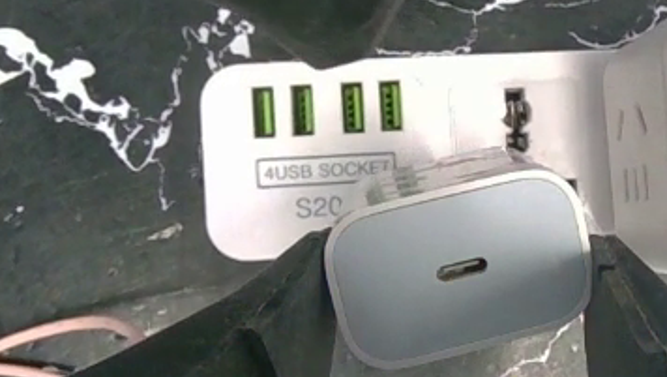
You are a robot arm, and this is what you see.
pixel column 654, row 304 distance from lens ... 10.0 cm
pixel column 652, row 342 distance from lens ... 8.6 cm
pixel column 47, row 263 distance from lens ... 24.1 cm
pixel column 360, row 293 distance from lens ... 13.2 cm
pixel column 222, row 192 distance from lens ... 20.7 cm
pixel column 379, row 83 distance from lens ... 20.6 cm
